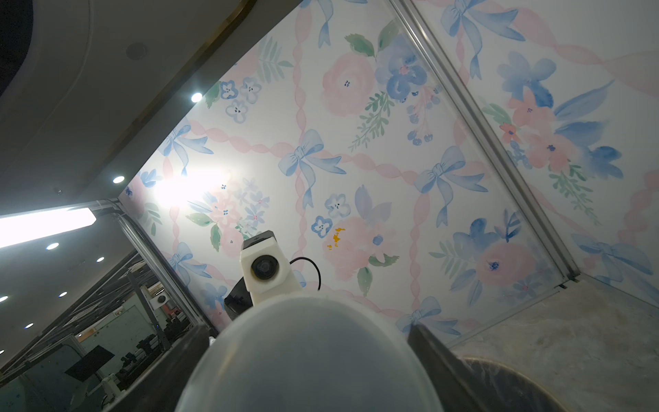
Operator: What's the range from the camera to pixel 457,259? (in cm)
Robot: Close to 65.9 cm.
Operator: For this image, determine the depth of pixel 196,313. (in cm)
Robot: That's 77.9 cm.
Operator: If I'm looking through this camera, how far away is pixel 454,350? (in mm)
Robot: Roughly 630 mm from the viewpoint.
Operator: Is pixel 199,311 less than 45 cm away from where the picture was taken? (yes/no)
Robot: no
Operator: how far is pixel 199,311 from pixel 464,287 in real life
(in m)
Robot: Estimated: 0.845 m.
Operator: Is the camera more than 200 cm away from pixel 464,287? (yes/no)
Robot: no
